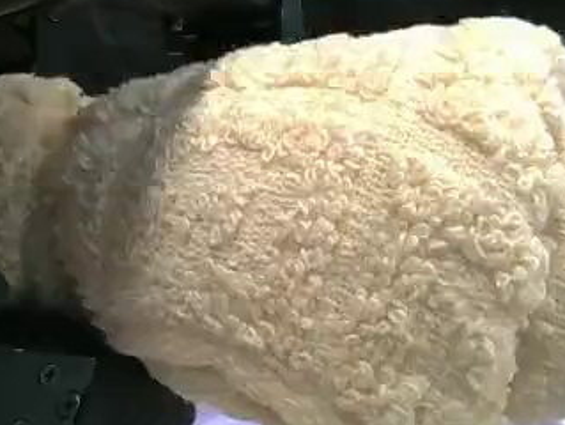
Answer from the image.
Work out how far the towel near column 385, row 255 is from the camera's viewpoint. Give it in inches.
Looks like 3.8 inches.
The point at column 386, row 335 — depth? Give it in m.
The point at column 386, row 335 sits about 0.098 metres away.
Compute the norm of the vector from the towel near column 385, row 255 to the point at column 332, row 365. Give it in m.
Around 0.017 metres.
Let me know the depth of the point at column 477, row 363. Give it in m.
I'd estimate 0.099 metres.
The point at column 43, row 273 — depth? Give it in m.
I'd say 0.106 metres.
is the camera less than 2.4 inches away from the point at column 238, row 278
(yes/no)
No.
